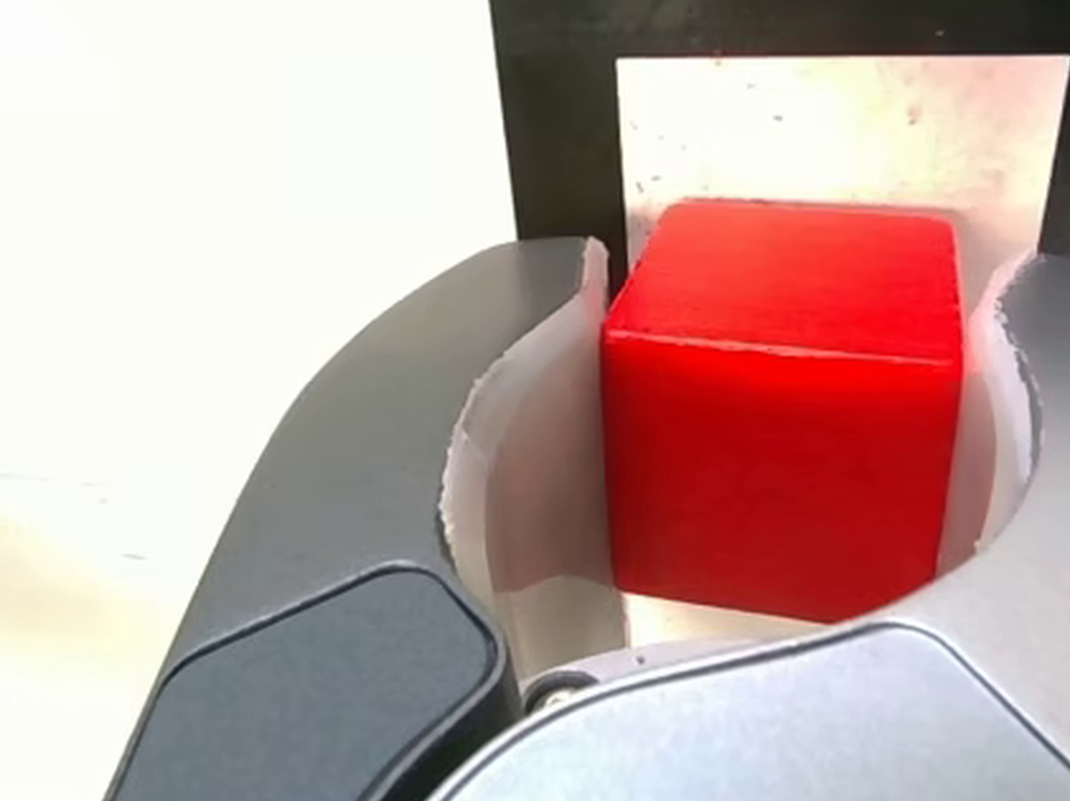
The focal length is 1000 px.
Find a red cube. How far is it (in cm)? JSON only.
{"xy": [784, 339], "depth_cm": 11.2}
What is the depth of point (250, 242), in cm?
17.3
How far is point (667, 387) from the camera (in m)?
0.116
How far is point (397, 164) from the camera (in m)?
0.159
